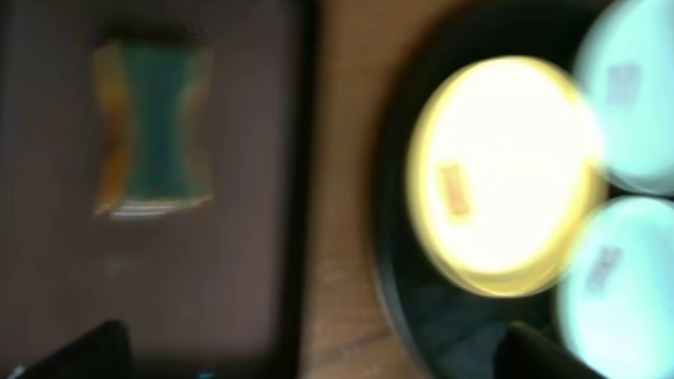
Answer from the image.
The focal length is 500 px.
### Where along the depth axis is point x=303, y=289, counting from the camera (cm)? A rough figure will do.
Approximately 34 cm.

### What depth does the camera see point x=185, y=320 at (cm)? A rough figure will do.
Approximately 31 cm.

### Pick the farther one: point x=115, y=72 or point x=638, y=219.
Point x=638, y=219.

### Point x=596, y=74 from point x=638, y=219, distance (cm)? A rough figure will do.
Approximately 15 cm.

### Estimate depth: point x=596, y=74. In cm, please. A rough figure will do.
Approximately 44 cm.

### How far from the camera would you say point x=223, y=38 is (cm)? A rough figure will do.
Approximately 31 cm.

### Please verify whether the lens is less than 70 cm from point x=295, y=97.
Yes.

